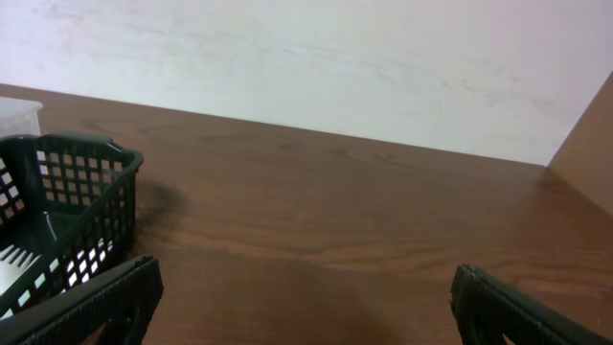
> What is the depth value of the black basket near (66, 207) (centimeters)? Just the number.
31.9
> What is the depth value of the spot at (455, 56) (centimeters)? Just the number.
55.0
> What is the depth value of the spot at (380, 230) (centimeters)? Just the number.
39.0
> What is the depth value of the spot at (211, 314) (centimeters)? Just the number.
26.0
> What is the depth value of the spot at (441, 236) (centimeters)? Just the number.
39.9
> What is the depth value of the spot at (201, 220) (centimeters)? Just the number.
35.5
